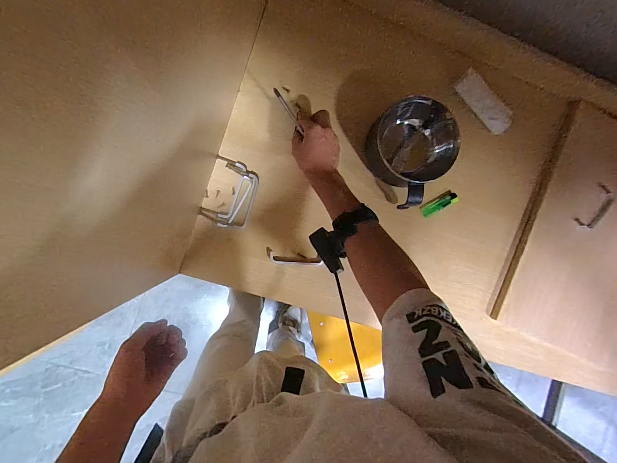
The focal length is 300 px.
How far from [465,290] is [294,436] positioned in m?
0.463

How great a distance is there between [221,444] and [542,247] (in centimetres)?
65.8

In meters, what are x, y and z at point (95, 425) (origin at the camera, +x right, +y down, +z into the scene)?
(-0.240, 0.219, 0.338)

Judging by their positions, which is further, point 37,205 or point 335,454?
point 335,454

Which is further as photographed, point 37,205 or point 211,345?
point 211,345

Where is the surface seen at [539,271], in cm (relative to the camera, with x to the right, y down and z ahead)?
(46.0, 7.9, 59.7)

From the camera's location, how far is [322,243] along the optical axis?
1.513ft

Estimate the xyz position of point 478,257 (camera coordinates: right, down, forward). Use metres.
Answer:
(0.345, 0.052, 0.611)

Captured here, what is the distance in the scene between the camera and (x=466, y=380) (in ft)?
0.757

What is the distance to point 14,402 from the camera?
114.2 centimetres

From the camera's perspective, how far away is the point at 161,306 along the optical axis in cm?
119.9

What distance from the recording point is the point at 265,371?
0.493 metres

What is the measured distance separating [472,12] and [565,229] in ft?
1.522

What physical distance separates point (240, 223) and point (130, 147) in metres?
0.299

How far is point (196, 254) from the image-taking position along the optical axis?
20.61 inches

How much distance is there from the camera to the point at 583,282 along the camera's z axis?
0.617 m

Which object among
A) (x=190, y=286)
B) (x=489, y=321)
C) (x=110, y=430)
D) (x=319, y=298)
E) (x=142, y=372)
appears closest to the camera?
(x=110, y=430)

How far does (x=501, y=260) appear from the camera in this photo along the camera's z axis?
0.620 metres

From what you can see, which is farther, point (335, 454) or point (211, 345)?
point (211, 345)

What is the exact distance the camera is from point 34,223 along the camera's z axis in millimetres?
161

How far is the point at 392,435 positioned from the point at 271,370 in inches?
12.45

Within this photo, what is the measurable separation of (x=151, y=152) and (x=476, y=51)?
0.587 meters

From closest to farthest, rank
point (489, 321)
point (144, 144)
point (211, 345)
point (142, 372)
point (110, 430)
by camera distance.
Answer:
1. point (144, 144)
2. point (110, 430)
3. point (142, 372)
4. point (489, 321)
5. point (211, 345)
